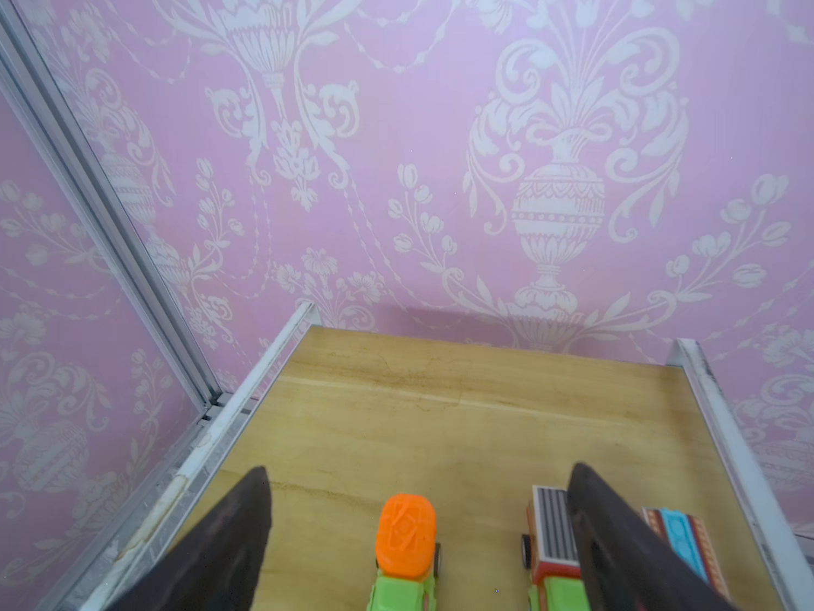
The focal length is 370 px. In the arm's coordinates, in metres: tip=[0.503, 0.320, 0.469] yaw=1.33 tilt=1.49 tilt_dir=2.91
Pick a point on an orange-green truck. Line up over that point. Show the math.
Orange-green truck: at (405, 540)
Where the gripper would land: below the picture
Gap right in the picture ≈ -0.013 m
Gap up in the picture ≈ 0.026 m
Picture right, in the arm's axes = (cos(yaw), sin(yaw)) = (cos(1.33), sin(1.33)) = (0.238, 0.971)
Picture up, in the arm's axes = (-sin(yaw), cos(yaw)) = (-0.971, 0.238)
Move = gap right · picture right + gap up · picture up = -0.013 · (0.238, 0.971) + 0.026 · (-0.971, 0.238) = (-0.028, -0.006) m
Goal = tip + move = (0.503, 0.320) + (-0.028, -0.006) = (0.475, 0.314) m
Distance to move = √((-0.028)² + (-0.006)²) = 0.029 m
Already lined up (within 0.02 m)? 0.029 ≥ 0.02, so no
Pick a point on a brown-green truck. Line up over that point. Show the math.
Brown-green truck: at (548, 530)
Where the gripper would land: below the picture
Gap right in the picture ≈ 0.048 m
Gap up in the picture ≈ 0.026 m
Picture right, in the arm's axes = (cos(yaw), sin(yaw)) = (cos(1.33), sin(1.33)) = (0.238, 0.971)
Picture up, in the arm's axes = (-sin(yaw), cos(yaw)) = (-0.971, 0.238)
Move = gap right · picture right + gap up · picture up = 0.048 · (0.238, 0.971) + 0.026 · (-0.971, 0.238) = (-0.014, 0.053) m
Goal = tip + move = (0.503, 0.320) + (-0.014, 0.053) = (0.489, 0.373) m
Distance to move = √((-0.014)² + 0.053²) = 0.055 m
Already lined up (within 0.02 m)? 0.055 ≥ 0.02, so no
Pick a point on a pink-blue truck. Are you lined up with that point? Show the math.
Pink-blue truck: at (680, 533)
Where the gripper would land: below the picture
Gap right in the picture ≈ 0.102 m
Gap up in the picture ≈ 0.025 m
Picture right, in the arm's axes = (cos(yaw), sin(yaw)) = (cos(1.33), sin(1.33)) = (0.238, 0.971)
Picture up, in the arm's axes = (-sin(yaw), cos(yaw)) = (-0.971, 0.238)
Move = gap right · picture right + gap up · picture up = 0.102 · (0.238, 0.971) + 0.025 · (-0.971, 0.238) = (0.000, 0.105) m
Goal = tip + move = (0.503, 0.320) + (0.000, 0.105) = (0.503, 0.425) m
Distance to move = √(0.000² + 0.105²) = 0.105 m
Lined up (within 0.02 m)? 0.105 ≥ 0.02, so no
